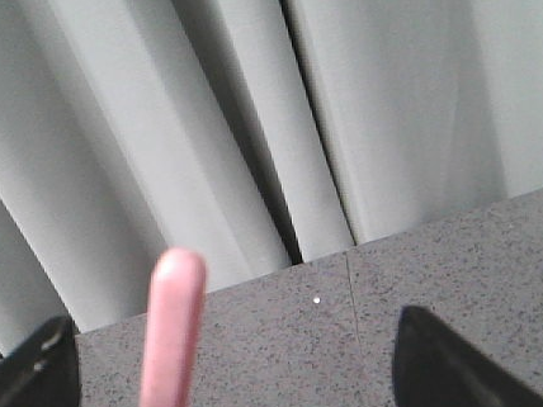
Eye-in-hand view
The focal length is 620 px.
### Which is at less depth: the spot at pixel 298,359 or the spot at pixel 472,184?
the spot at pixel 298,359

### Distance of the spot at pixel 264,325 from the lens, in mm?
430 millimeters

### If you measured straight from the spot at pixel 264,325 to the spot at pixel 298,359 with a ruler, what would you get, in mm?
49 millimeters

